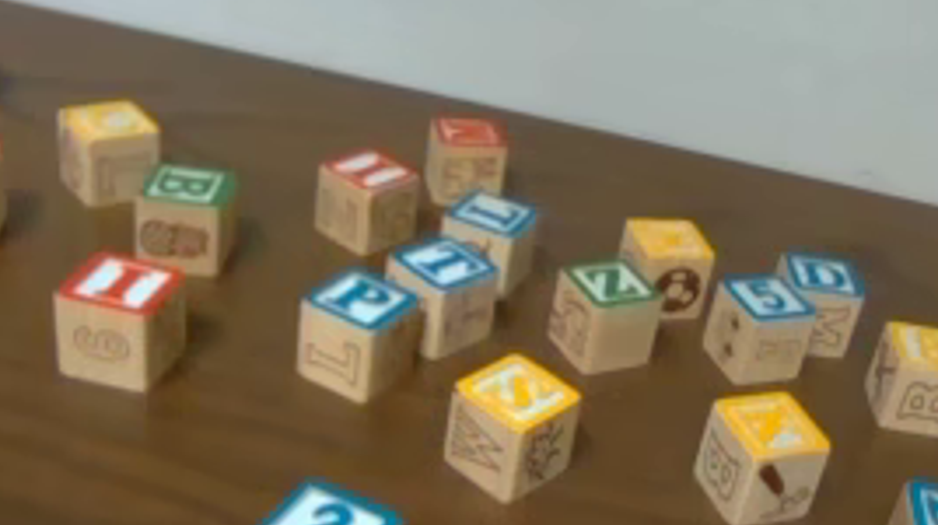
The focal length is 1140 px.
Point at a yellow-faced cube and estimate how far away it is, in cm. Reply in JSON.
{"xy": [512, 421], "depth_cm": 34.4}
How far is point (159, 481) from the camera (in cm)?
33.5
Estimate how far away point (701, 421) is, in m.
0.415
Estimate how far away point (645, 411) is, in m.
0.414
